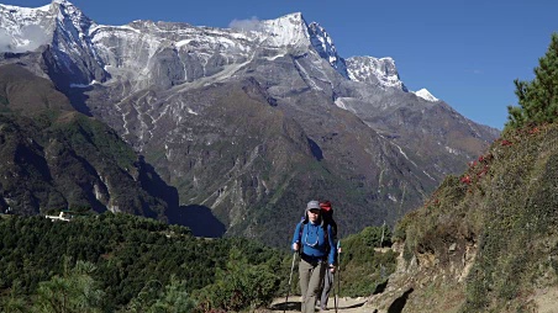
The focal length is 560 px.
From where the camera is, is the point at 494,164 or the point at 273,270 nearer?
the point at 494,164

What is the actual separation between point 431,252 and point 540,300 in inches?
323

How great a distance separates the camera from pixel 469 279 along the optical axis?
471 inches

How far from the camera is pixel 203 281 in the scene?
245ft

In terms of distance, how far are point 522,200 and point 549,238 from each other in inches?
54.2

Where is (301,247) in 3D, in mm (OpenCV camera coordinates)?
(493, 1962, 11906)

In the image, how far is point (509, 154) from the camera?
14.8 meters

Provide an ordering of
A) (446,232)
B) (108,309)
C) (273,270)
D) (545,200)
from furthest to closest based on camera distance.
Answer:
(273,270)
(446,232)
(108,309)
(545,200)

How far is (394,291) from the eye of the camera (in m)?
20.4

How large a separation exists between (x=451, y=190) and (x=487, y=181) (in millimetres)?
2938

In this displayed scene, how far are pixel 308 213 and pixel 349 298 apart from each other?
16677 mm

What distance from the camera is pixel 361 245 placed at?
42475 millimetres

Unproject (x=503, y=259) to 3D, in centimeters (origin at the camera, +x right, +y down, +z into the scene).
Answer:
(458, 211, 1121)

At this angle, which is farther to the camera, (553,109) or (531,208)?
(553,109)

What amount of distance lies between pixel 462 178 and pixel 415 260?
515 cm

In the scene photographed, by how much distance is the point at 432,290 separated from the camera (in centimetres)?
1494

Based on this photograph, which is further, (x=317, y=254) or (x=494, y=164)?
(x=494, y=164)

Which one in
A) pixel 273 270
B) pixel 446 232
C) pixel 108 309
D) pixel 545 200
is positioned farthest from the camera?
pixel 273 270

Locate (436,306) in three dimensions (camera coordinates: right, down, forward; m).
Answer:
(3.85, 3.67, 13.38)

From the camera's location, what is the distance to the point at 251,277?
56.6ft

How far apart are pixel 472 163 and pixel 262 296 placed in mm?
8249

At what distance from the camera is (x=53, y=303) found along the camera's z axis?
1293 centimetres

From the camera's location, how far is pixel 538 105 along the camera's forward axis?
1734 centimetres
